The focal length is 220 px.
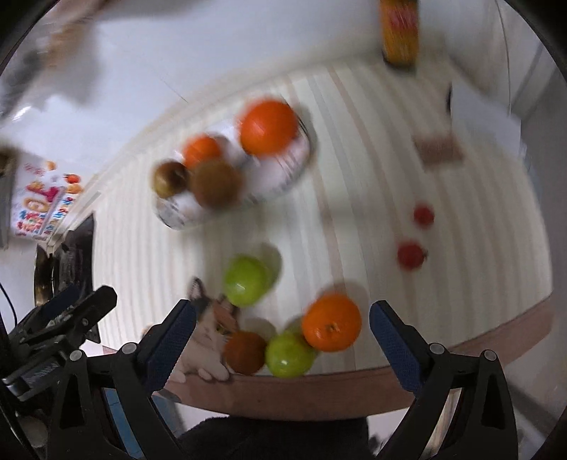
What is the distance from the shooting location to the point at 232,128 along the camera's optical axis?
1.028ft

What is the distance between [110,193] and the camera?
462 millimetres

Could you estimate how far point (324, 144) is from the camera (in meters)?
0.280

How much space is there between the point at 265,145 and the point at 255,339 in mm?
231

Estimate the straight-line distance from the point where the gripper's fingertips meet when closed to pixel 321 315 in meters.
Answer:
0.096

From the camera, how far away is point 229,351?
233 mm

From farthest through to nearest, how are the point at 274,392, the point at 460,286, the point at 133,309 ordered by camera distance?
the point at 133,309
the point at 274,392
the point at 460,286

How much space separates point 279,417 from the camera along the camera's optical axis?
0.792 feet

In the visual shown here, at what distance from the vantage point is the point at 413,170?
9.28 inches

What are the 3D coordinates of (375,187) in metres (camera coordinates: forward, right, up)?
(0.250, 0.117, 0.067)

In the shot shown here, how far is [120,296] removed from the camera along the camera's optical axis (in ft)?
1.265

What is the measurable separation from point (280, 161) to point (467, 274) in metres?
0.290

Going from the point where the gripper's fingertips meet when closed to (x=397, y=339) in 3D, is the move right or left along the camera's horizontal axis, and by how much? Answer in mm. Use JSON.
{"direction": "right", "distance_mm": 46}

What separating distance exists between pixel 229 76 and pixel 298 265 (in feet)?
1.165

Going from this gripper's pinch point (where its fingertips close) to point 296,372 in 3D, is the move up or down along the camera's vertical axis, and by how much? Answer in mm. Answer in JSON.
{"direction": "down", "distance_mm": 106}

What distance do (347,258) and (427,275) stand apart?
10.3cm

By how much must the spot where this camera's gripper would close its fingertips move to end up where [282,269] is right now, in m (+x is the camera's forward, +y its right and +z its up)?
(0.145, -0.001, 0.001)

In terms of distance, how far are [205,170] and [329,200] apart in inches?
6.35

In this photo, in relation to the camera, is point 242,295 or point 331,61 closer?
point 242,295

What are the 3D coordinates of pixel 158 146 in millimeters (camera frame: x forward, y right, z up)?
(409, -282, 216)

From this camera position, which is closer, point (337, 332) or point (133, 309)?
point (337, 332)

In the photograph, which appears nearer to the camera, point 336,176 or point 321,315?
point 321,315

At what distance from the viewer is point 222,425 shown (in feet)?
0.784

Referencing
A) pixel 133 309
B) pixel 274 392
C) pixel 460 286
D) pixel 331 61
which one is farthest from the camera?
pixel 133 309

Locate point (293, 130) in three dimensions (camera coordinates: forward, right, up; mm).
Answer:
(246, 14, 137)

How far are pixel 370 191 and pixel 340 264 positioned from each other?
98mm

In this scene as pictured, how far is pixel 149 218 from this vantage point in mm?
377
